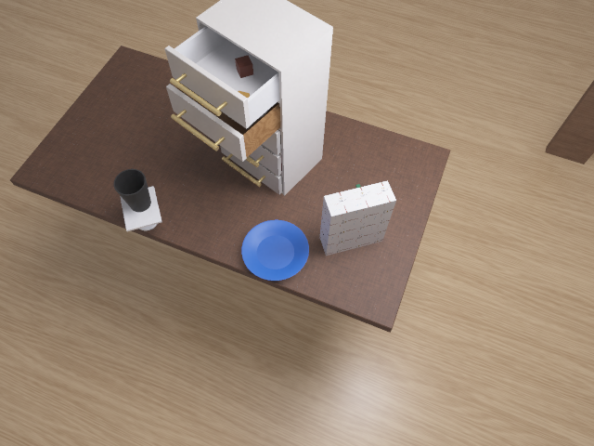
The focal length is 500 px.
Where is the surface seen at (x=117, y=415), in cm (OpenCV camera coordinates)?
(-67.9, 72.8, 190.6)

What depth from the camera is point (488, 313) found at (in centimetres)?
211.0

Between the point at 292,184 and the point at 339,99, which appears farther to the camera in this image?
the point at 339,99

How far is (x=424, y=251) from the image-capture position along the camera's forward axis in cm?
224.8

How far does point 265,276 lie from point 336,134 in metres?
0.510

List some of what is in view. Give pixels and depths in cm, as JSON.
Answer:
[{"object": "cube", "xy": [244, 66], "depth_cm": 109.3}, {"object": "plate", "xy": [275, 250], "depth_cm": 132.6}, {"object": "box", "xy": [355, 217], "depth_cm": 118.2}, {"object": "cup", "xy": [132, 185], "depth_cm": 128.8}]

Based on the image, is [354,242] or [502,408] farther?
[502,408]

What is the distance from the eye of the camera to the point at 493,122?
8.565ft

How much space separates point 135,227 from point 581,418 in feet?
5.818

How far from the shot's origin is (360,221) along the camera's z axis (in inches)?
47.46

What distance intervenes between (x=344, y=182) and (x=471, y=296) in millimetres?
1029

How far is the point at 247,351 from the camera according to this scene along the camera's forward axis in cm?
202.6

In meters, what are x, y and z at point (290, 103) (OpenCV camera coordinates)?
(-0.015, -0.264, 1.116)

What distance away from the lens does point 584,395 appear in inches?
76.89

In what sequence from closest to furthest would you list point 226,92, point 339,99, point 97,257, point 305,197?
point 226,92, point 305,197, point 97,257, point 339,99

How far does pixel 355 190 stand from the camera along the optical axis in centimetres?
117.4

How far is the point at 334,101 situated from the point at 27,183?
5.445 feet

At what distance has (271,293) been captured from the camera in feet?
7.046
